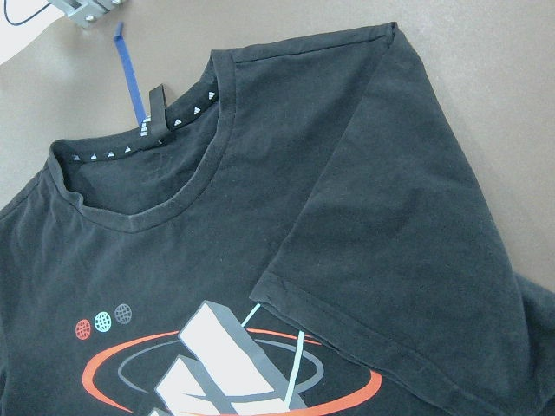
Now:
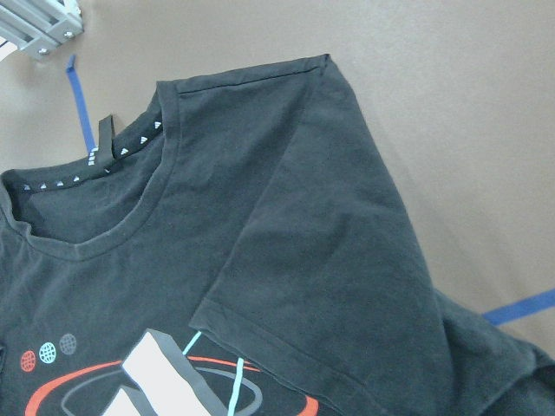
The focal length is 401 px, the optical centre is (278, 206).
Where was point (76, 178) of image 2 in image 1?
[128, 149]
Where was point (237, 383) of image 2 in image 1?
[297, 356]
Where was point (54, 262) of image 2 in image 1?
[107, 233]
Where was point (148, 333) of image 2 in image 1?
[206, 304]
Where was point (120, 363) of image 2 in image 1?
[177, 333]
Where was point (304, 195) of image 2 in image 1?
[370, 169]
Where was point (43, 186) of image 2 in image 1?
[94, 157]
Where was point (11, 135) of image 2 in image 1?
[58, 105]
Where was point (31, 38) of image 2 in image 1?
[79, 5]
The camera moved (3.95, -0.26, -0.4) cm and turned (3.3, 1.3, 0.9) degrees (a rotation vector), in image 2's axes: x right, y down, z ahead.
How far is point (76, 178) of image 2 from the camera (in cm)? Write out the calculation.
In image 1: (128, 149)
Lens distortion: small
Corrected for the turn = (128, 149) rotated by (-3.3, -1.3, -0.9) degrees = (118, 174)
Shift in x = 118 - 76 = 42 px
Pixels from centre = 118 - 278 = -160 px
Depth = (focal length × move right - pixels from centre × move ahead) / shift = (401 × 3.95 - (-160) × (-0.4)) / 42 = (1583.95 - 64) / 42 = 1519.95 / 42 = 36.2 cm
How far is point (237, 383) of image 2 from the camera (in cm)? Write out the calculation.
In image 1: (297, 356)
Lens distortion: small
Corrected for the turn = (297, 356) rotated by (-3.3, -1.3, -0.9) degrees = (291, 383)
Shift in x = 291 - 237 = 54 px
Pixels from centre = 291 - 278 = 13 px
Depth = (focal length × move right - pixels from centre × move ahead) / shift = (401 × 3.95 - 13 × (-0.4)) / 54 = (1583.95 - (-5.2)) / 54 = 1589.15 / 54 = 29.4 cm
